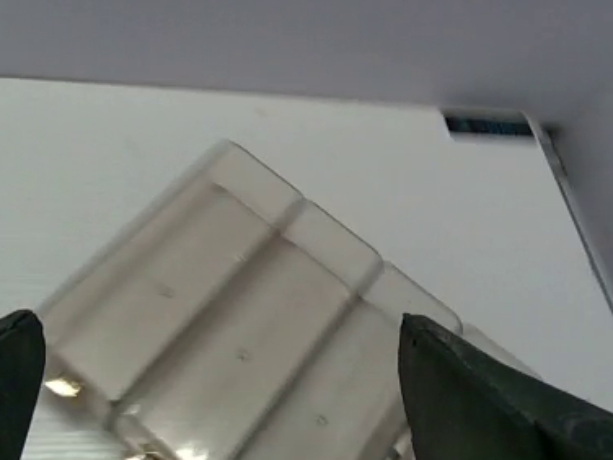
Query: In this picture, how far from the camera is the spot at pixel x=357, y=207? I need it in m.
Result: 0.595 metres
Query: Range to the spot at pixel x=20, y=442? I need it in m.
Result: 0.128 metres
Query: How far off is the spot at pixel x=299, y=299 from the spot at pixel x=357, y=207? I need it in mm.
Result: 116 millimetres
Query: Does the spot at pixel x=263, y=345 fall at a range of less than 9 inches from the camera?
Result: No
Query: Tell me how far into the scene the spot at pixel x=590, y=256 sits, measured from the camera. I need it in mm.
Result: 659 millimetres
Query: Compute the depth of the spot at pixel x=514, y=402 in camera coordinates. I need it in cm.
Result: 9.3 centimetres
